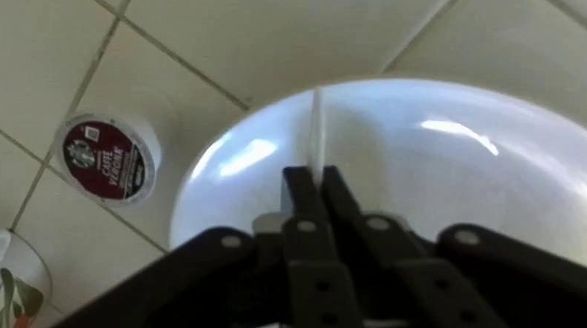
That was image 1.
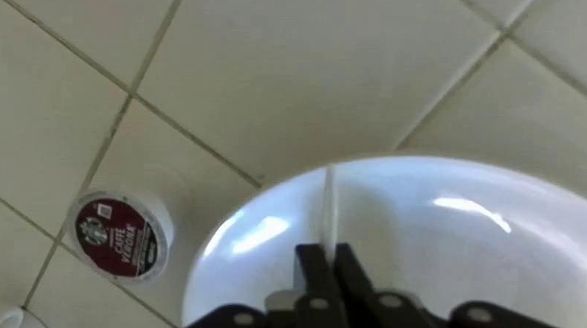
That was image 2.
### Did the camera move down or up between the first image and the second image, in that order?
Up

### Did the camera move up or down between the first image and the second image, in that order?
Up

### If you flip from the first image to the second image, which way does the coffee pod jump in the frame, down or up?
Down

